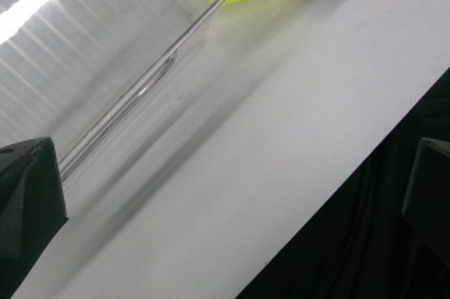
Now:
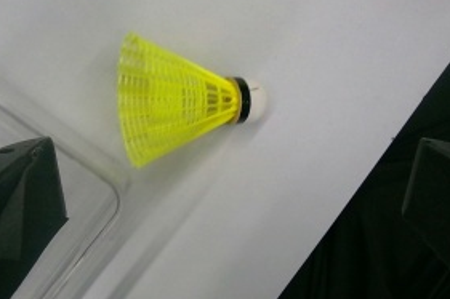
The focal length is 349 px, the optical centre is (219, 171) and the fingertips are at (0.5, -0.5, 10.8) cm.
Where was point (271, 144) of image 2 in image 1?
[350, 25]
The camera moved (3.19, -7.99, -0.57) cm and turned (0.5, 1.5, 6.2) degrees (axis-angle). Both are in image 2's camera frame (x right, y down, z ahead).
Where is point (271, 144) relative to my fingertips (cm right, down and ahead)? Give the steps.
In image 1: (350, 25)
Lens distortion: small
Corrected for the turn = (350, 25) rotated by (-0.5, -1.5, -6.2) degrees = (323, 17)
Parallax in y = 17 − 144 = -127 px
Pixels from centre = 17 − 171 = -154 px
Depth = (focal length × move down − pixels from centre × move ahead) ÷ parallax = (349 × (-7.99) − (-154) × (-0.57)) ÷ (-127) = (-2788.51 − 87.78) ÷ (-127) = -2876.29 ÷ (-127) = 22.6 cm
Right of the camera = (x − centre x) × depth ÷ focal length = (271 − 219) × 22.6 ÷ 349 = 3.4 cm
Down from the camera = (y − centre y) × depth ÷ focal length = (144 − 171) × 22.6 ÷ 349 = -1.7 cm
Offset = (right, down, depth) − fingertips = (3.4, -1.7, 22.6) − (0.5, -0.5, 10.8) = (2.9, -1.2, 11.8) cm
Would the fingertips close on that exact spot? no
